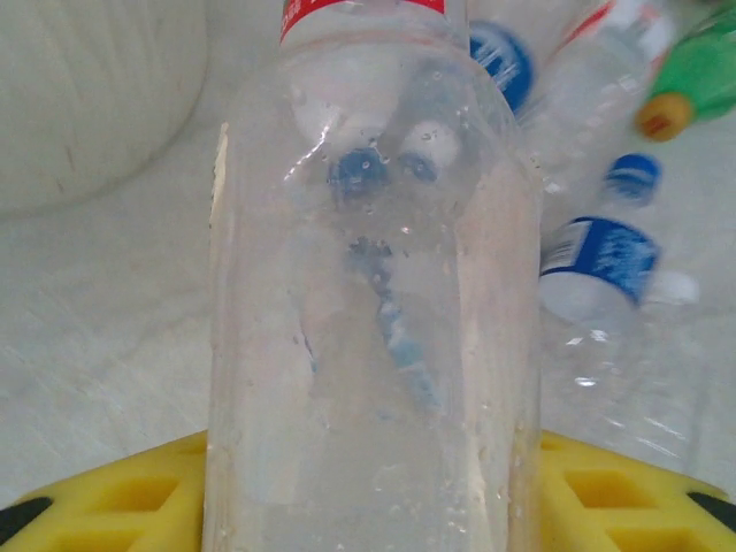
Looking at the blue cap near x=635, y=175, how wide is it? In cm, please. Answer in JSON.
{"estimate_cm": 3.0}
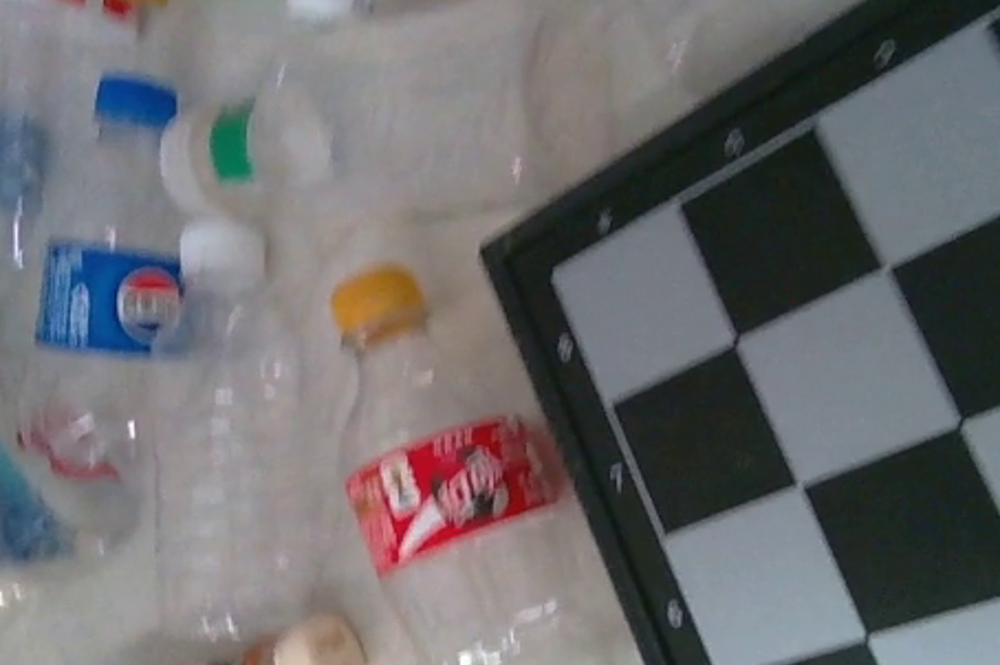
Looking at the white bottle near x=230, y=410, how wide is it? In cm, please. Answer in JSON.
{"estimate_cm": 5.6}
